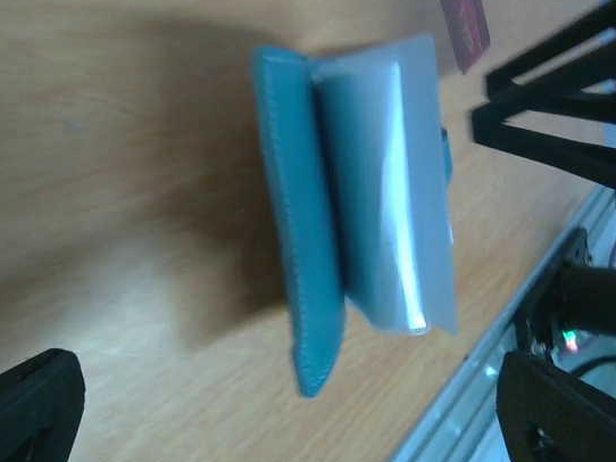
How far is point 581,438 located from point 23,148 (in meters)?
0.13

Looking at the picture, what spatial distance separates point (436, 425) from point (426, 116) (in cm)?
22.1

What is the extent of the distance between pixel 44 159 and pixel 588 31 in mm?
232

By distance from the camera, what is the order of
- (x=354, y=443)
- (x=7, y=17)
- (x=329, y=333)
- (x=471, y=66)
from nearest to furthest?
(x=7, y=17) < (x=329, y=333) < (x=354, y=443) < (x=471, y=66)

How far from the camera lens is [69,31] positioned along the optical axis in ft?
0.38

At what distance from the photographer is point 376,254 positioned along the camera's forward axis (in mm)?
150

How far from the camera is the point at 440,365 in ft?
0.94

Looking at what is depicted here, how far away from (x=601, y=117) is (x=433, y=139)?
149 millimetres

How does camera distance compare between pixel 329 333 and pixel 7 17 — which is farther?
pixel 329 333

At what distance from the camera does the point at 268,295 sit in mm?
174

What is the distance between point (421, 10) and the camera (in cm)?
24.5

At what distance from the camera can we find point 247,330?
16.8 centimetres

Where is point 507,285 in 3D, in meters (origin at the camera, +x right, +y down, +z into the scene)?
(0.159, 0.043, 0.363)

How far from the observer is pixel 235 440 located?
0.547 feet

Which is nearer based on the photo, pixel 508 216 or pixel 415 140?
pixel 415 140

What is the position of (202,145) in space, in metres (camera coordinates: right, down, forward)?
(-0.036, -0.029, 0.149)

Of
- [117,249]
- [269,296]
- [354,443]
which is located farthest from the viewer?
[354,443]

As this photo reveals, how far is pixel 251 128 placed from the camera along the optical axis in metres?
0.16

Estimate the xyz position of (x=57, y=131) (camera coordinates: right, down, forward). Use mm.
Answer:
(-67, -27, 115)

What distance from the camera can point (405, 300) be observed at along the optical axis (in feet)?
0.49

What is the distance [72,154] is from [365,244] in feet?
0.31

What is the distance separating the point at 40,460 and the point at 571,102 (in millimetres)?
261

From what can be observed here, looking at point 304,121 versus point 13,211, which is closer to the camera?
point 13,211
